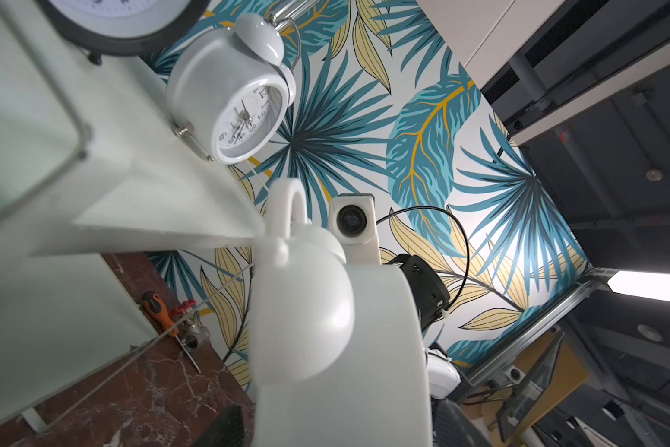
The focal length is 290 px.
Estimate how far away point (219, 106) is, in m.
0.198
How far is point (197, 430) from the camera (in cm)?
52.3
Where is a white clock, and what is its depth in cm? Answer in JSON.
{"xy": [231, 88], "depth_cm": 19.6}
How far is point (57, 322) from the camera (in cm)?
24.0
